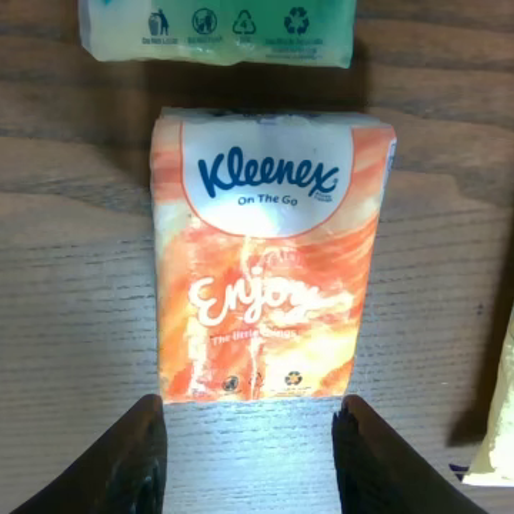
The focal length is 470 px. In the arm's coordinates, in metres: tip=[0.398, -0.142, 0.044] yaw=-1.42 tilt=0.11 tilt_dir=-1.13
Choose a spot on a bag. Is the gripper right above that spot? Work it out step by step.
Bag: at (269, 180)
Spot straight below the gripper: (233, 352)
Gap right in the image ≈ 0.008 m
Gap up in the image ≈ 0.044 m
Image right, in the arm's axes = (cos(yaw), sin(yaw)) = (cos(-1.42), sin(-1.42)) = (0.150, -0.989)
Image up, in the arm's axes = (-sin(yaw), cos(yaw)) = (0.989, 0.150)
Move = gap right × image right + gap up × image up = 0.008 × (0.150, -0.989) + 0.044 × (0.989, 0.150) = (0.045, -0.001) m
Target = tip + move = (0.398, -0.142) + (0.045, -0.001) = (0.443, -0.143) m
Distance to move = √(0.045² + (-0.001)²) = 0.045 m
Lined up (within 0.02 m)? 0.045 ≥ 0.02, so no
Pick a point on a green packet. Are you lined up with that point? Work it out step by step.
Green packet: at (294, 33)
Spot straight below the gripper: (233, 352)
Gap right in the image ≈ 0.012 m
Gap up in the image ≈ 0.073 m
Image right, in the arm's axes = (cos(yaw), sin(yaw)) = (cos(-1.42), sin(-1.42)) = (0.150, -0.989)
Image up, in the arm's axes = (-sin(yaw), cos(yaw)) = (0.989, 0.150)
Move = gap right × image right + gap up × image up = 0.012 × (0.150, -0.989) + 0.073 × (0.989, 0.150) = (0.074, -0.001) m
Target = tip + move = (0.398, -0.142) + (0.074, -0.001) = (0.472, -0.143) m
Distance to move = √(0.074² + (-0.001)²) = 0.074 m
Lined up (within 0.02 m)? 0.074 ≥ 0.02, so no
